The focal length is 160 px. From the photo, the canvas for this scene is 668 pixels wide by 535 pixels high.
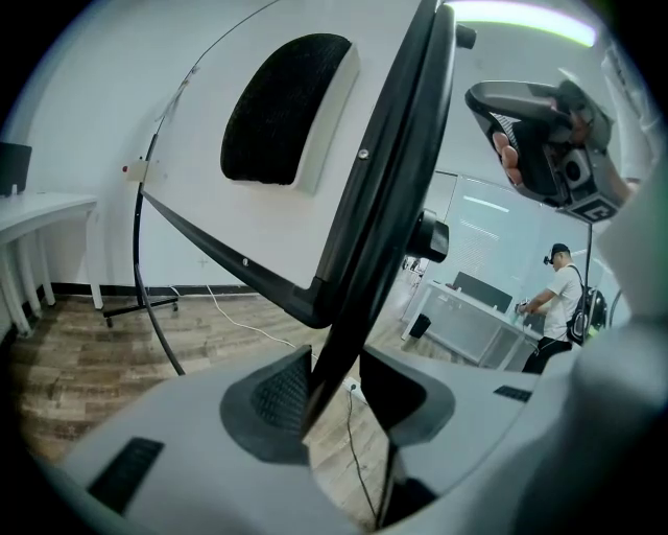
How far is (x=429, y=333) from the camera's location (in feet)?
6.273

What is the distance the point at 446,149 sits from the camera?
1.776 metres

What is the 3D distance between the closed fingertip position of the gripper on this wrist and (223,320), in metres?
1.364

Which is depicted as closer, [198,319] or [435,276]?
[198,319]

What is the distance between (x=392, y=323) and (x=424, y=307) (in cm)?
49.0

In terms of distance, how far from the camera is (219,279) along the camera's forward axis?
4.341 feet

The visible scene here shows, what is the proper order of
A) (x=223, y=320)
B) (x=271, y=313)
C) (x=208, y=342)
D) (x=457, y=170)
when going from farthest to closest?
(x=457, y=170), (x=271, y=313), (x=223, y=320), (x=208, y=342)

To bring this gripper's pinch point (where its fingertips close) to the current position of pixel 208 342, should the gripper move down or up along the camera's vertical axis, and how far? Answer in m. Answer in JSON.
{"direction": "down", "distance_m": 0.437}

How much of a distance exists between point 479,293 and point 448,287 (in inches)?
18.48

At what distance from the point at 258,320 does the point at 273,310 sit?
0.224 meters

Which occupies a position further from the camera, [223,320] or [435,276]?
[435,276]

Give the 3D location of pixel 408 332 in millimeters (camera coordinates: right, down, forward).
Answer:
(869, 751, 1654)

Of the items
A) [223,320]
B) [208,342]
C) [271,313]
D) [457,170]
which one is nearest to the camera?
[208,342]

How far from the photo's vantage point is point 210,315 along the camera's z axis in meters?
1.056

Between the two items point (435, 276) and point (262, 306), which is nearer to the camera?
point (262, 306)

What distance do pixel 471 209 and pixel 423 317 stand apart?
1.609m

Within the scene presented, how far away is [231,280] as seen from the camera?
56.09 inches

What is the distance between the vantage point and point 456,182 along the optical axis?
1.735 meters

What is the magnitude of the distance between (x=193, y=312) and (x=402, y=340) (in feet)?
6.934

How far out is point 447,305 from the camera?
181.3 centimetres

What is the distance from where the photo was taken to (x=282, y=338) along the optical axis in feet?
3.789

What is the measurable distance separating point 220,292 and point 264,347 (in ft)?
2.602

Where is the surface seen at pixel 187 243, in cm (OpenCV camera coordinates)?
(-117.0, -19.4, 98.2)

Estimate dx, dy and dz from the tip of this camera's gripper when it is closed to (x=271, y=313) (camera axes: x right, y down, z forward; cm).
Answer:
(-59.5, 38.1, 129.5)

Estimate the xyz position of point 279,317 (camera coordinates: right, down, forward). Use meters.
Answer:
(-0.512, 0.459, 1.395)

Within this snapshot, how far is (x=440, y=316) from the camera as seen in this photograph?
1853 mm

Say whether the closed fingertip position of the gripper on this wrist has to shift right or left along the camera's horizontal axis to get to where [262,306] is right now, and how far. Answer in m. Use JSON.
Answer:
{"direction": "left", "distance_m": 0.715}
